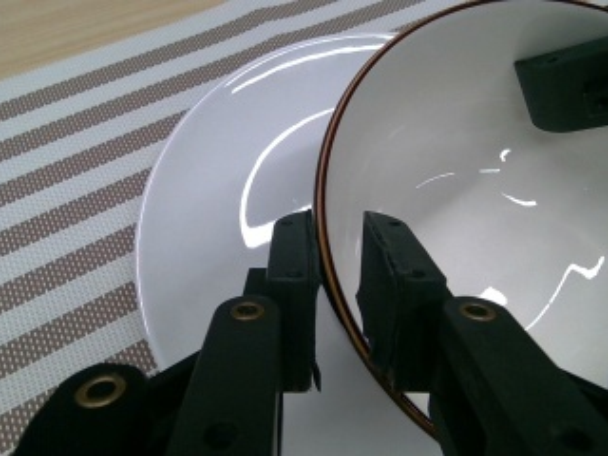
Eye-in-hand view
Q: At what distance from the camera does the white plate at (204, 190) appear?
A: 16.2 cm.
Q: At what distance from the camera does the surface at (261, 154) appear?
A: 17.4 cm.
Q: At what distance from the camera does the surface at (109, 213) appear?
A: 17.0 cm.
Q: At what distance from the camera does the surface at (137, 244) appear?
A: 14.6 cm.
